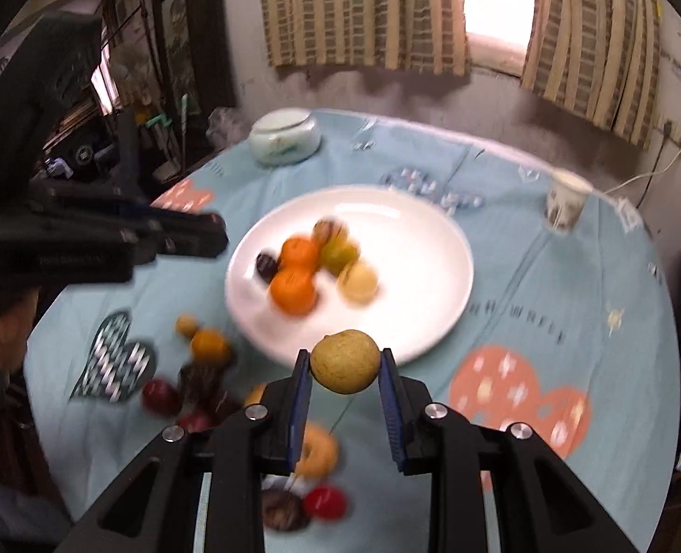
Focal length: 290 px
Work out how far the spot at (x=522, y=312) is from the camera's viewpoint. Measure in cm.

Roughly 26.0cm

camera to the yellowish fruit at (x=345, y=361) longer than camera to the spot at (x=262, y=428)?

Yep

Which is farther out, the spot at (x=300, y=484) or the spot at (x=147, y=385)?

The spot at (x=147, y=385)

